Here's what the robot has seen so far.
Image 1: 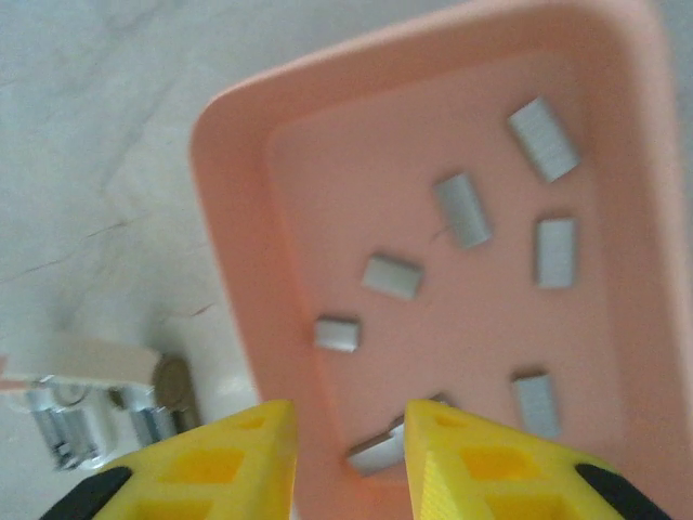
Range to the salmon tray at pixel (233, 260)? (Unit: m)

0.146

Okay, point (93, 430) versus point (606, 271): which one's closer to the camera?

point (606, 271)

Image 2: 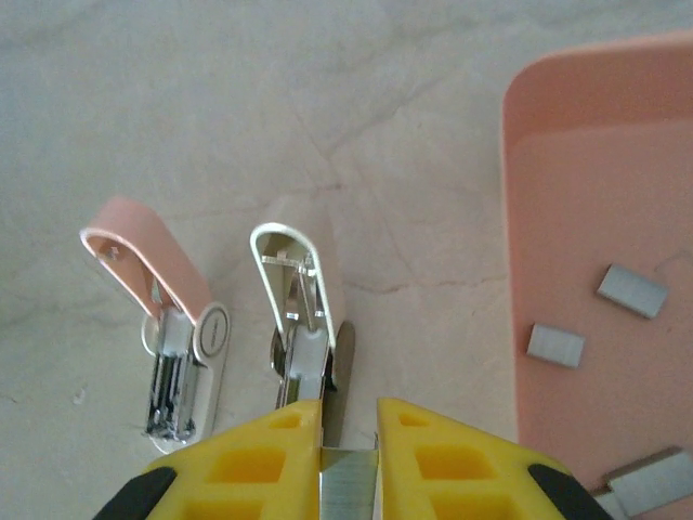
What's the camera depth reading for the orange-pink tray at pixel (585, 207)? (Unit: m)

0.169

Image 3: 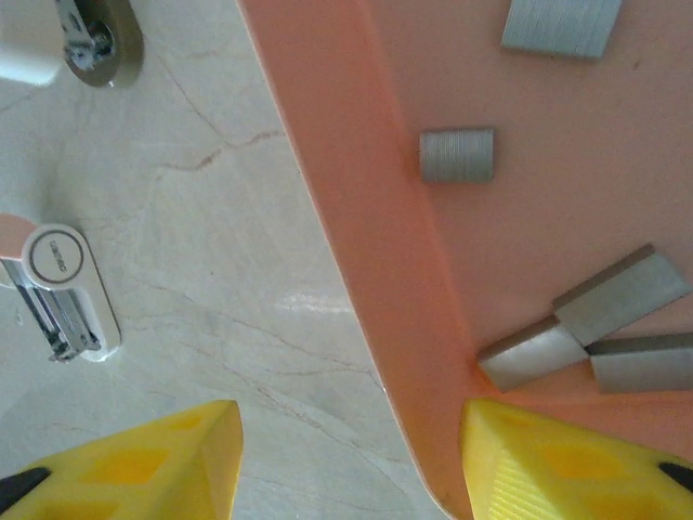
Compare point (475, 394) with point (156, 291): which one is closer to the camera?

point (475, 394)

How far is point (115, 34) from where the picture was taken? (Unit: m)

0.125

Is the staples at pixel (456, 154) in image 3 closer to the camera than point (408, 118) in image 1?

Yes.

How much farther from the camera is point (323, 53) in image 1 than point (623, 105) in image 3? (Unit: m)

0.024

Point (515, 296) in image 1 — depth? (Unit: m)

0.159

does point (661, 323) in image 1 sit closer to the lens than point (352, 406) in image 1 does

Yes.

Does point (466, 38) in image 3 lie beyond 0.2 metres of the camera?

No.

